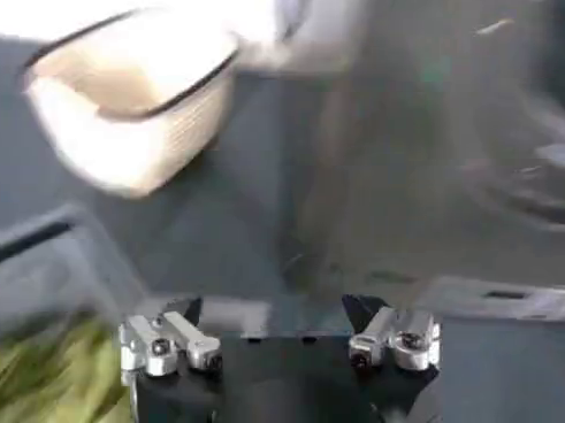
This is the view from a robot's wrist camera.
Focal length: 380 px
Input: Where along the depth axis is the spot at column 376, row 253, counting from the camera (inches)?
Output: Somewhere near 24.5 inches.
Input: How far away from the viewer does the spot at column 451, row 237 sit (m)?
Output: 0.588 metres.
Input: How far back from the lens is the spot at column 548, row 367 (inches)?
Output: I'd say 29.0 inches.
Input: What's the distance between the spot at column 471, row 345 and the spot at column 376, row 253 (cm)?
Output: Just about 30.8 centimetres.
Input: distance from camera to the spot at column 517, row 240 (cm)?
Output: Roughly 60.1 centimetres from the viewpoint.
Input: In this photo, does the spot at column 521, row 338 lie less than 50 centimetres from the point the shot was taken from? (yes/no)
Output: No.
